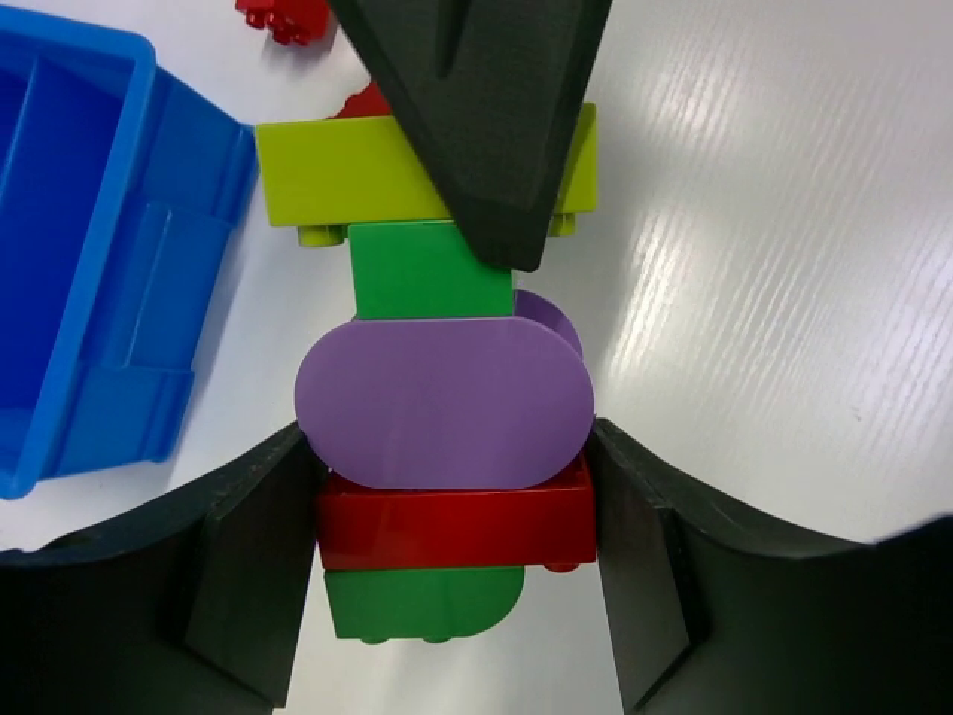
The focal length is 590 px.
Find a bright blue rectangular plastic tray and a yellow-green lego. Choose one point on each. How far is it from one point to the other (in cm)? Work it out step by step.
Bright blue rectangular plastic tray: at (127, 178), depth: about 23.3 cm
Yellow-green lego: at (332, 172), depth: about 11.0 cm
Gap in the image plane: about 12.1 cm
Depth gap = 23.3 - 11.0 = 12.3 cm
Distance = sqrt(gap in the image plane^2 + depth gap^2) = sqrt(12.1^2 + 12.3^2) = 17.3 cm
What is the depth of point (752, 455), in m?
0.250
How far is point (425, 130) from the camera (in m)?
0.097
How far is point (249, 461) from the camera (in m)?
0.112
